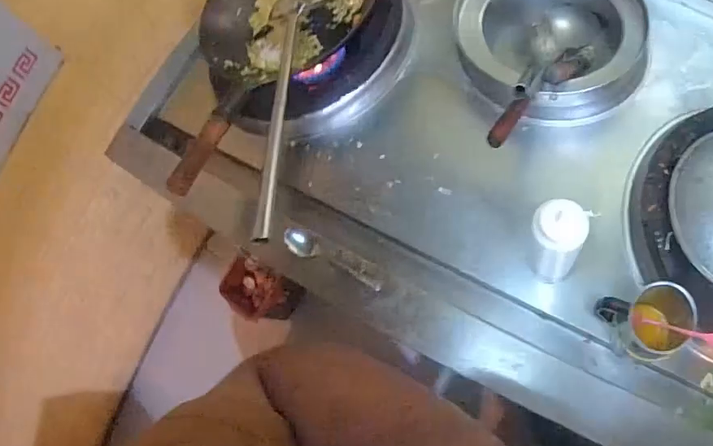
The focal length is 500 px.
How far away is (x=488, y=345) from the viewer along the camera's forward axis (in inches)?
23.84

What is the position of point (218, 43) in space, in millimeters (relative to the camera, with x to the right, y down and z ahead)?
(-265, -327, 861)

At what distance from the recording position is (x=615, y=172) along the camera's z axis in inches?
25.47

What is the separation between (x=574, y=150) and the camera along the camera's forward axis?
2.246 feet

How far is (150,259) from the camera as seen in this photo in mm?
1391

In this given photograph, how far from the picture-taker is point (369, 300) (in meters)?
0.660

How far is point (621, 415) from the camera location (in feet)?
1.737

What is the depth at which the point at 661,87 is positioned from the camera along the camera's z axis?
660 mm

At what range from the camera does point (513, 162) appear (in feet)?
2.322

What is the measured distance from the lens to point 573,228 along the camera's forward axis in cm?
47.3

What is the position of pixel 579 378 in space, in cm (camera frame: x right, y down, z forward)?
(27.9, 20.0, 57.0)

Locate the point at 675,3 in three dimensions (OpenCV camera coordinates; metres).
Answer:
(0.514, -0.387, 0.662)
